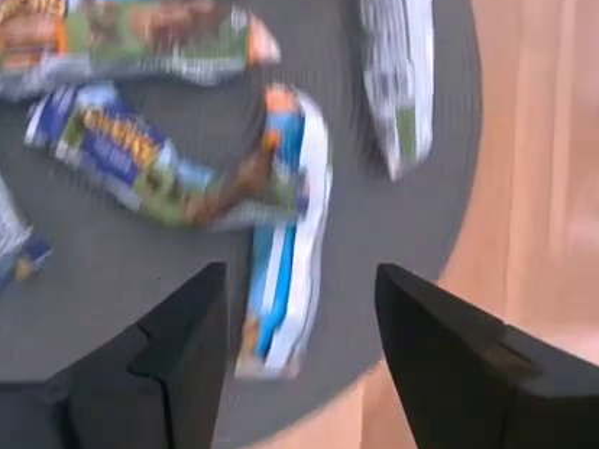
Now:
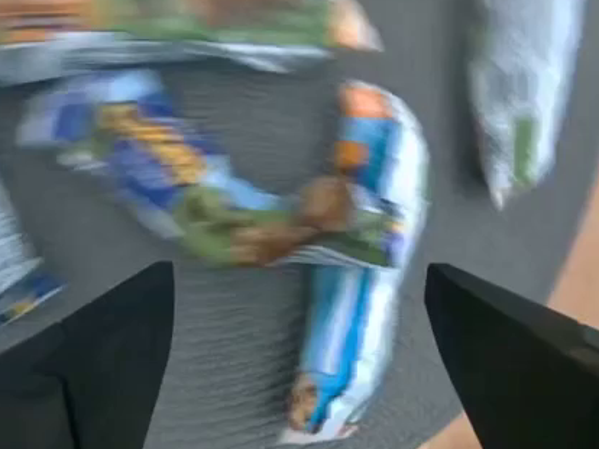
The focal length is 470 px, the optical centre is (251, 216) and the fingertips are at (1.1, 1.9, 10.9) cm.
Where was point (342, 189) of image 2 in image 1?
[266, 163]
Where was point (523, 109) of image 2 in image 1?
[401, 100]
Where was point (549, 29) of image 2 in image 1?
[408, 37]
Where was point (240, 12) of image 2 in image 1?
[177, 38]
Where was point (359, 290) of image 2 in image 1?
[287, 241]
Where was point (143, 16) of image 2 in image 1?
[105, 44]
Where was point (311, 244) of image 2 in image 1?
[245, 203]
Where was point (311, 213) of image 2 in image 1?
[243, 181]
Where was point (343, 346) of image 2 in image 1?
[275, 287]
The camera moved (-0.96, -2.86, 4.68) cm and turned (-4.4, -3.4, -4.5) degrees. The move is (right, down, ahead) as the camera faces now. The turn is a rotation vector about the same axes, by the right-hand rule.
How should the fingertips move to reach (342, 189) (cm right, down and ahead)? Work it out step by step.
In image 1: (266, 163)
Lens distortion: small
Without the rotation = (266, 163) rotated by (4.4, 3.4, 4.5) degrees = (300, 128)
Shift in y = 128 - 189 = -61 px
Pixels from centre = 128 - 216 = -88 px
Depth = (focal length · move down - pixels from centre · move ahead) / shift = (470 · (-2.86) - (-88) · 4.68) / (-61) = (-1344.2 - (-411.84)) / (-61) = -932.36 / (-61) = 15.3 cm
Right of the camera = (x - centre x) · depth / focal length = (342 - 251) · 15.3 / 470 = 3.0 cm
Down from the camera = (y - centre y) · depth / focal length = (189 - 216) · 15.3 / 470 = -0.9 cm
From the fingertips = (right, down, depth) - fingertips = (3.0, -0.9, 15.3) - (1.1, 1.9, 10.9) = (1.9, -2.8, 4.4) cm
Between the fingers? no
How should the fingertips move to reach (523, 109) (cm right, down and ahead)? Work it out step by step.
In image 1: (401, 100)
Lens distortion: small
Without the rotation = (401, 100) rotated by (4.4, 3.4, 4.5) degrees = (447, 72)
Shift in x = 447 - 523 = -76 px
Pixels from centre = 447 - 251 = 196 px
Depth = (focal length · move right - pixels from centre · move ahead) / shift = (470 · (-0.96) - 196 · 4.68) / (-76) = (-451.2 - 917.28) / (-76) = -1368.48 / (-76) = 18.0 cm
Right of the camera = (x - centre x) · depth / focal length = (523 - 251) · 18.0 / 470 = 10.4 cm
Down from the camera = (y - centre y) · depth / focal length = (109 - 216) · 18.0 / 470 = -4.1 cm
From the fingertips = (right, down, depth) - fingertips = (10.4, -4.1, 18.0) - (1.1, 1.9, 10.9) = (9.3, -6.0, 7.1) cm
Between the fingers? no
